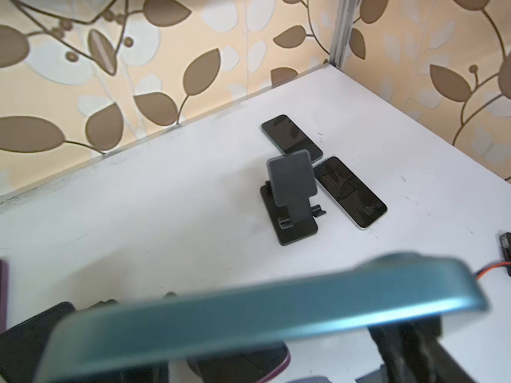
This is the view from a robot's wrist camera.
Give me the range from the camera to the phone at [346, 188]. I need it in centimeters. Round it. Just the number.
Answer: 49
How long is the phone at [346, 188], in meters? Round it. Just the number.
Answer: 0.14
